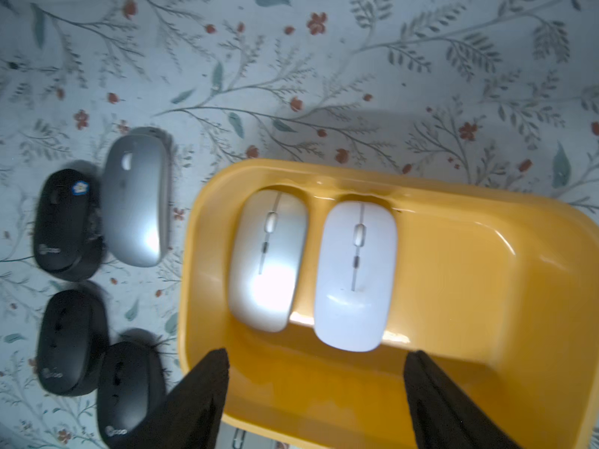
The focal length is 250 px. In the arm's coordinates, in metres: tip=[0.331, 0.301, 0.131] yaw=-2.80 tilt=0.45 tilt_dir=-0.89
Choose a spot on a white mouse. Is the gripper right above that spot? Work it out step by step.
White mouse: at (358, 251)
Where the gripper would land: (339, 287)
Error right in the picture ≈ 0.013 m
Error up in the picture ≈ 0.025 m
Picture right, in the arm's axes = (cos(yaw), sin(yaw)) = (cos(-2.80), sin(-2.80)) = (-0.942, -0.335)
Picture up, in the arm's axes = (-sin(yaw), cos(yaw)) = (0.335, -0.942)
Move = error right * picture right + error up * picture up = 0.013 * (-0.942, -0.335) + 0.025 * (0.335, -0.942) = (-0.004, -0.028) m
Target = tip + move = (0.331, 0.301) + (-0.004, -0.028) = (0.327, 0.273) m
Length of the move = sqrt((-0.004)^2 + (-0.028)^2) = 0.028 m
Lined up (within 0.02 m)? 0.028 >= 0.02, so no
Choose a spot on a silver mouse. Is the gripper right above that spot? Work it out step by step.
Silver mouse: at (273, 219)
Where the gripper would land: (339, 287)
Error right in the picture ≈ -0.051 m
Error up in the picture ≈ 0.047 m
Picture right, in the arm's axes = (cos(yaw), sin(yaw)) = (cos(-2.80), sin(-2.80)) = (-0.942, -0.335)
Picture up, in the arm's axes = (-sin(yaw), cos(yaw)) = (0.335, -0.942)
Move = error right * picture right + error up * picture up = -0.051 * (-0.942, -0.335) + 0.047 * (0.335, -0.942) = (0.064, -0.027) m
Target = tip + move = (0.331, 0.301) + (0.064, -0.027) = (0.395, 0.274) m
Length of the move = sqrt(0.064^2 + (-0.027)^2) = 0.069 m
Lined up (within 0.02 m)? 0.069 >= 0.02, so no
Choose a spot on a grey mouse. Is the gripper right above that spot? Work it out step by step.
Grey mouse: at (136, 176)
Where the gripper would land: (339, 287)
Error right in the picture ≈ -0.179 m
Error up in the picture ≈ 0.079 m
Picture right, in the arm's axes = (cos(yaw), sin(yaw)) = (cos(-2.80), sin(-2.80)) = (-0.942, -0.335)
Picture up, in the arm's axes = (-sin(yaw), cos(yaw)) = (0.335, -0.942)
Move = error right * picture right + error up * picture up = -0.179 * (-0.942, -0.335) + 0.079 * (0.335, -0.942) = (0.195, -0.014) m
Target = tip + move = (0.331, 0.301) + (0.195, -0.014) = (0.526, 0.287) m
Length of the move = sqrt(0.195^2 + (-0.014)^2) = 0.196 m
Lined up (within 0.02 m)? 0.196 >= 0.02, so no
